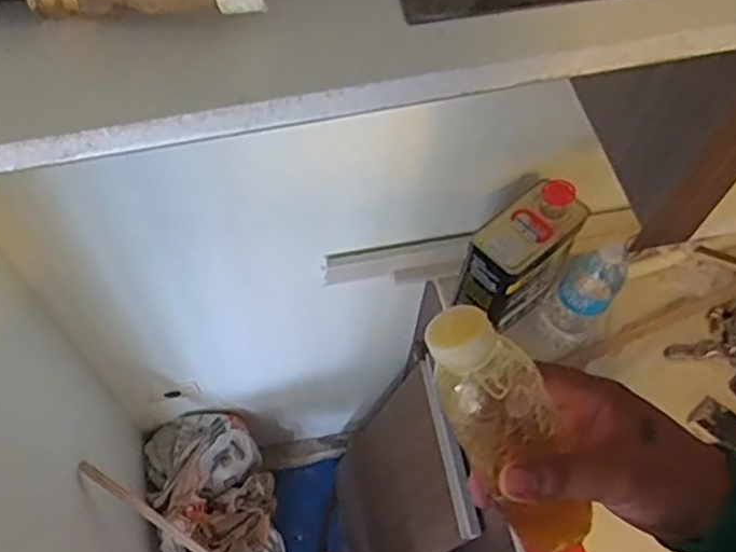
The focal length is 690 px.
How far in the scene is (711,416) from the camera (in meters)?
1.13

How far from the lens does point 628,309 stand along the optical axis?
129.0 cm

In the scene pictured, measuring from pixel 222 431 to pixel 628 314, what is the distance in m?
0.94

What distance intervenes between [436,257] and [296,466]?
1012 millimetres

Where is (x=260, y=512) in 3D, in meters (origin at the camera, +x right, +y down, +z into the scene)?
(-0.268, 0.584, 1.640)

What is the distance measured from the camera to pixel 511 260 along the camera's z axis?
98.3 cm

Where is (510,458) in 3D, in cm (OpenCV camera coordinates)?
(7.3, 9.7, 36.6)

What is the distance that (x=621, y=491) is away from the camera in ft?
1.19

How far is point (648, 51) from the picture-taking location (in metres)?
0.39

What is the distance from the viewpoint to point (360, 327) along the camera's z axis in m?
1.43

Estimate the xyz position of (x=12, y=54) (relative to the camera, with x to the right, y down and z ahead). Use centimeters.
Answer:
(-19.2, -11.9, 36.0)

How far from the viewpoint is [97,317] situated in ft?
3.91

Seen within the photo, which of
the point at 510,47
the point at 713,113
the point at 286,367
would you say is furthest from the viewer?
the point at 286,367

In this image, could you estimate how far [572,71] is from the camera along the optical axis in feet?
1.24

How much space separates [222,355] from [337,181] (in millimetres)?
554

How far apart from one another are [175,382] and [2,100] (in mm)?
1195

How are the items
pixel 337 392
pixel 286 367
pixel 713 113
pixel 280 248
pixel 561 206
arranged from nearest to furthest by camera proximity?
pixel 713 113
pixel 561 206
pixel 280 248
pixel 286 367
pixel 337 392

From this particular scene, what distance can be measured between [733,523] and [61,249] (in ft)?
3.09

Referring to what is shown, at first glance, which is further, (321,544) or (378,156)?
(321,544)

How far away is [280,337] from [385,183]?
473 millimetres

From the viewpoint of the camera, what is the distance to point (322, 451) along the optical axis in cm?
196.7

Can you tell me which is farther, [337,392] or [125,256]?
[337,392]

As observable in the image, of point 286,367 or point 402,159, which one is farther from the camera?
point 286,367
